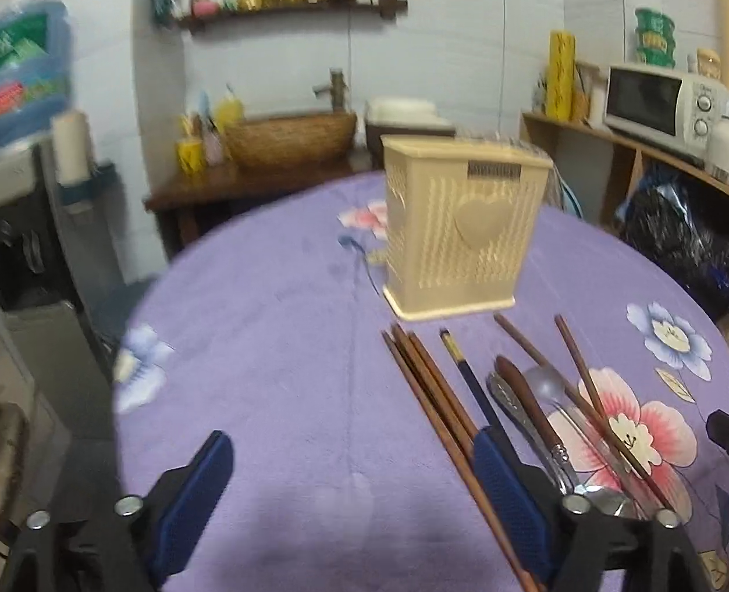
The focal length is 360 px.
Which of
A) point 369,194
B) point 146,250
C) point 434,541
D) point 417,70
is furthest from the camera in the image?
point 417,70

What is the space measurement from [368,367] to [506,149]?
0.246 m

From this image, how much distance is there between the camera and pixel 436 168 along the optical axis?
9.89 inches

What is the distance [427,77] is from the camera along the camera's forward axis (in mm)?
1132

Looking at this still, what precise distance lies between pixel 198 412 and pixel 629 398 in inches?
13.98

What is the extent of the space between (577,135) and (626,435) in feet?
4.452

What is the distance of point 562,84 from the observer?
3.187ft

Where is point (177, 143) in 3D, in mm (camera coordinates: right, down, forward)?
(-609, -526, 995)

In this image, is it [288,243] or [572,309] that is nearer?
[572,309]

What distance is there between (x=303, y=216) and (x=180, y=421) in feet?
1.292

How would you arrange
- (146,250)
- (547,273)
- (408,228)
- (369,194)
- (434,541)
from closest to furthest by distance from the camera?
1. (434,541)
2. (408,228)
3. (547,273)
4. (369,194)
5. (146,250)

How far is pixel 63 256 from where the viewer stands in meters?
0.630

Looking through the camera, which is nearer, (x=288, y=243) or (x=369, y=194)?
(x=288, y=243)

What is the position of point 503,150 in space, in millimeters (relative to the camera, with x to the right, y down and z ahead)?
(136, -145, 312)

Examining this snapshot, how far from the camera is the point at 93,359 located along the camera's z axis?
738 millimetres

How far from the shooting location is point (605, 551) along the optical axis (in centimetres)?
4.4

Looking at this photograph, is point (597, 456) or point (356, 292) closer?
point (597, 456)

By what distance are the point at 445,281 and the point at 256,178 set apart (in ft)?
2.275

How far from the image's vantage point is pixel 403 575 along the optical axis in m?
0.141

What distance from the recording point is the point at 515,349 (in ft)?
0.968

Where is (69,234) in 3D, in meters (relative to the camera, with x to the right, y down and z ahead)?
(-0.715, -0.178, 0.645)

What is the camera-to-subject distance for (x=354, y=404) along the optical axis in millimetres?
242

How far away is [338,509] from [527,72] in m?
1.568
